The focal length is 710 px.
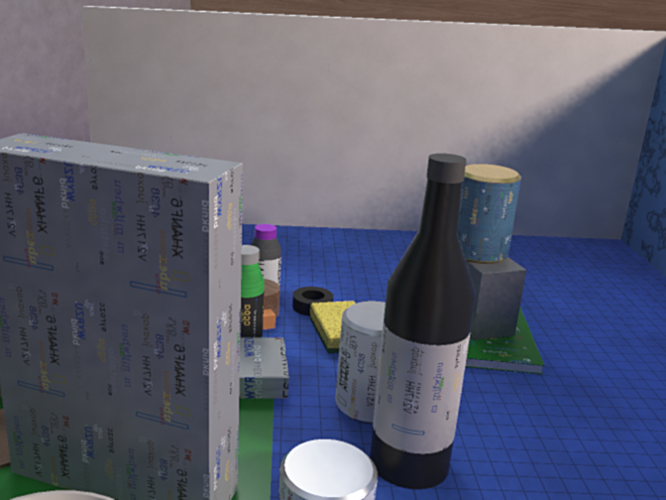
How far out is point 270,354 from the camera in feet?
2.65

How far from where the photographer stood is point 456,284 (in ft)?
1.94

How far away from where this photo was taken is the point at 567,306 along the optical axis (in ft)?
3.44

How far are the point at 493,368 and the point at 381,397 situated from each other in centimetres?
26.5

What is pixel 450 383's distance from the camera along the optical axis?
62.2 cm

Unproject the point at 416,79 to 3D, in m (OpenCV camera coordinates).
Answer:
(0.141, -0.286, 1.208)

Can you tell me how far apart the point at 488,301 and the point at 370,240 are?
39.0 centimetres

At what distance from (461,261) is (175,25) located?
0.76 metres

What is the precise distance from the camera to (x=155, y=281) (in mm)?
513

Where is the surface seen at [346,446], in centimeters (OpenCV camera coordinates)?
(1.2, 17.9, 65.0)

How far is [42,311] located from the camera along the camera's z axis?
1.821ft

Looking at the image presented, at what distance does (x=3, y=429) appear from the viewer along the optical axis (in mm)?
683

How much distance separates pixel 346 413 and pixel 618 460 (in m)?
0.27

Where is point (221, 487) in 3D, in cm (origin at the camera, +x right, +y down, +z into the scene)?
(-9.4, 20.0, 59.4)

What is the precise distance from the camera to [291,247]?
1194 millimetres

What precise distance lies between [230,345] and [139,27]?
0.77m

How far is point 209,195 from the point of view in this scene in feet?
1.57
